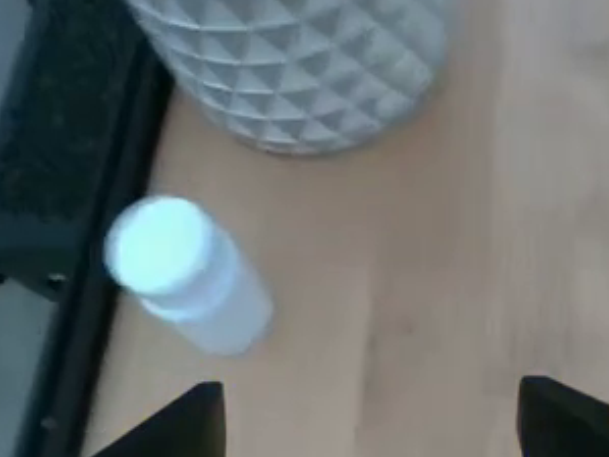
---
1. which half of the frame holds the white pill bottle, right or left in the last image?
left
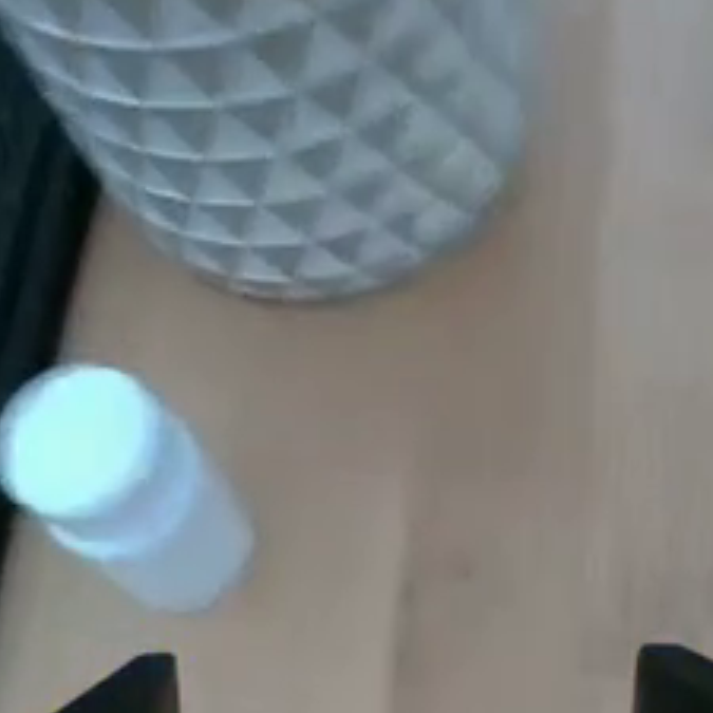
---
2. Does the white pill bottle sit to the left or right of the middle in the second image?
left
